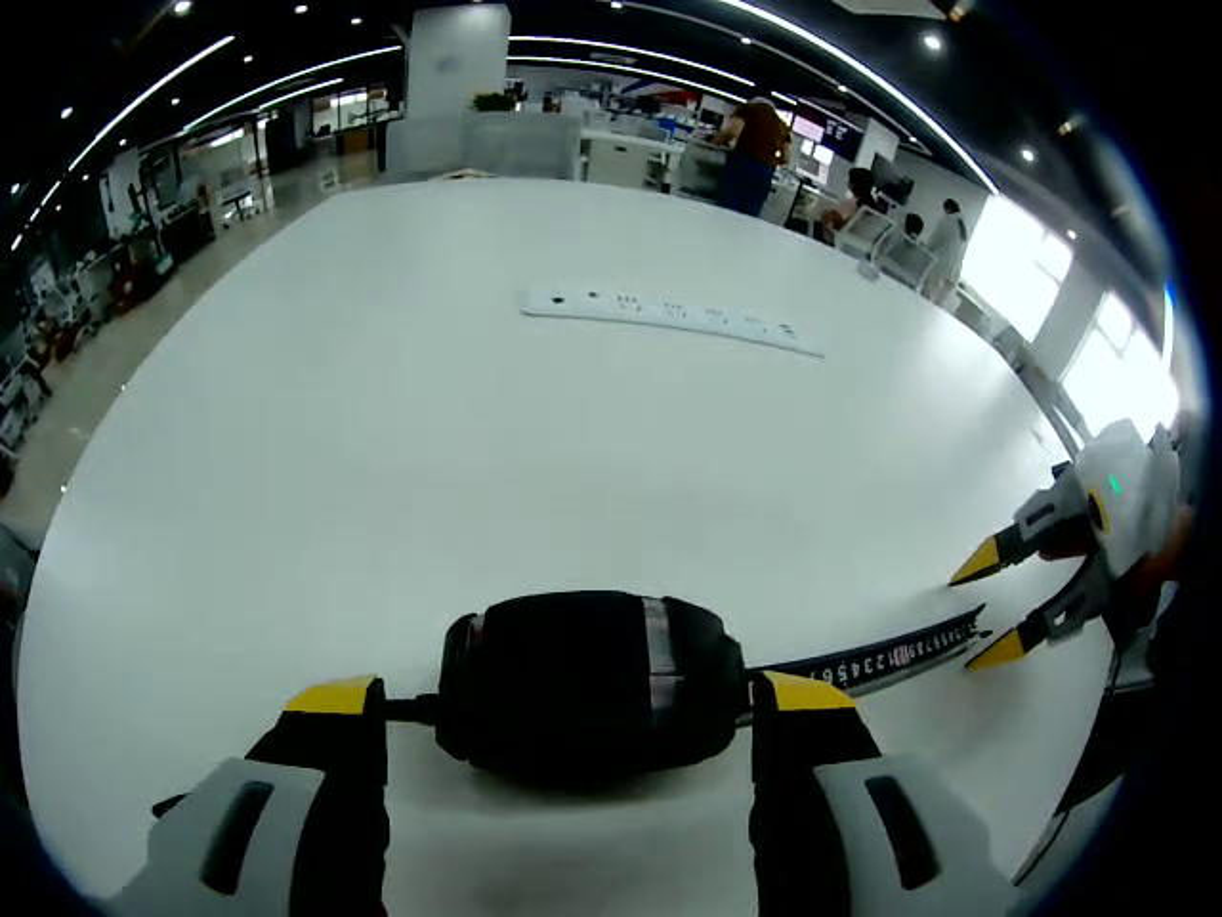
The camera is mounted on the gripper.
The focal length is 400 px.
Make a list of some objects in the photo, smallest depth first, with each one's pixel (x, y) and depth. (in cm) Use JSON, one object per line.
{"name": "white power strip", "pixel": [573, 302], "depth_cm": 32.0}
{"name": "office chair", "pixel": [860, 237], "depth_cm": 206.1}
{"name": "office chair", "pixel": [701, 165], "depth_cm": 228.1}

